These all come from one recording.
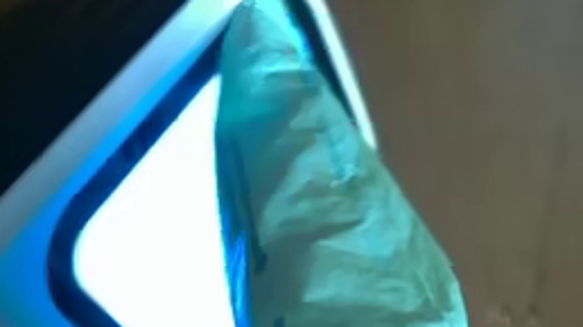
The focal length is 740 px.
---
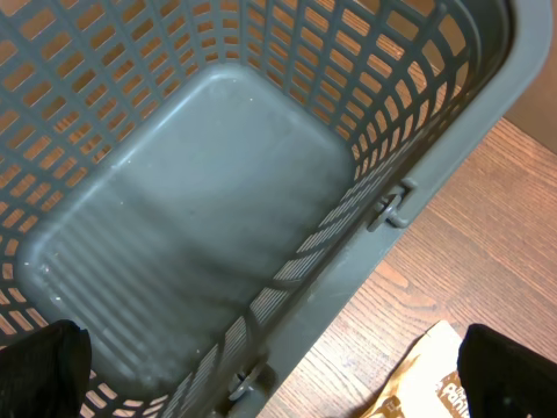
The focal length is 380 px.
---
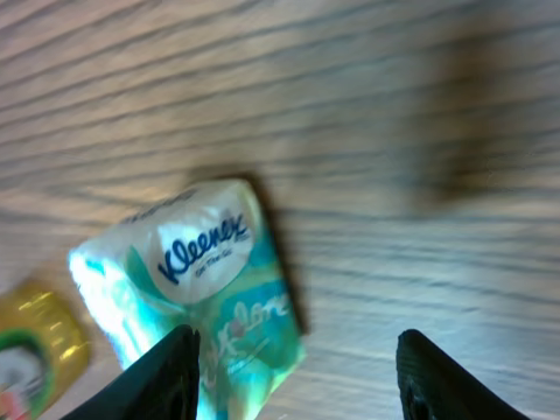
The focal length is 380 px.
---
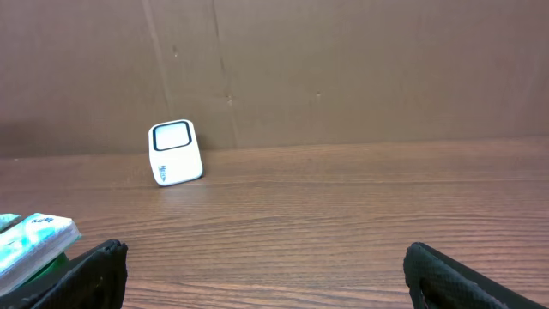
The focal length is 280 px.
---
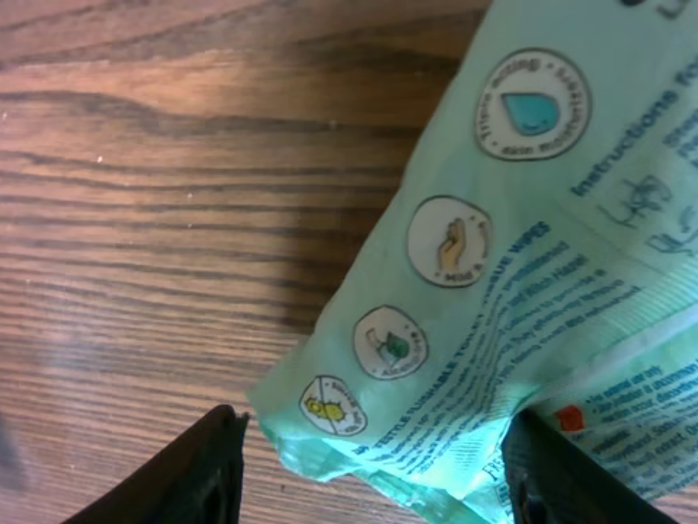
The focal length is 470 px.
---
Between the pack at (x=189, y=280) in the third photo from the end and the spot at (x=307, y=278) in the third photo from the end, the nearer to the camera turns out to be the pack at (x=189, y=280) in the third photo from the end.
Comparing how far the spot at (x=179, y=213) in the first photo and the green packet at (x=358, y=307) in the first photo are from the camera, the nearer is the green packet at (x=358, y=307) in the first photo.
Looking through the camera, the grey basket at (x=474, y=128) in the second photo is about 16 centimeters away.
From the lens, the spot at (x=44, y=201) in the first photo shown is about 12 centimeters away.
